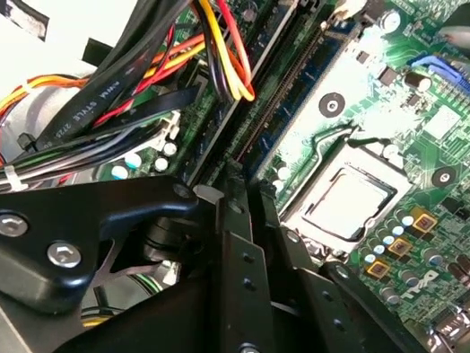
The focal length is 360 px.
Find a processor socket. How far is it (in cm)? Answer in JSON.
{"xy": [355, 188], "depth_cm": 18.0}
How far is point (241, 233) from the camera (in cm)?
10.8
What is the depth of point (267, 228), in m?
0.127
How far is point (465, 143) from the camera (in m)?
0.172
